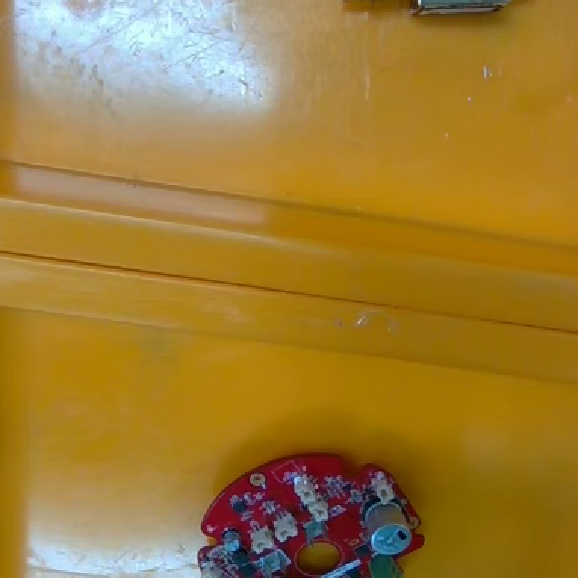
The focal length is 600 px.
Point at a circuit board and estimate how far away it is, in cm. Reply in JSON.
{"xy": [264, 524], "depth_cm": 24.4}
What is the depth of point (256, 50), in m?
0.20
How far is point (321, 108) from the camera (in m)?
0.21
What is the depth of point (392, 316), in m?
0.17
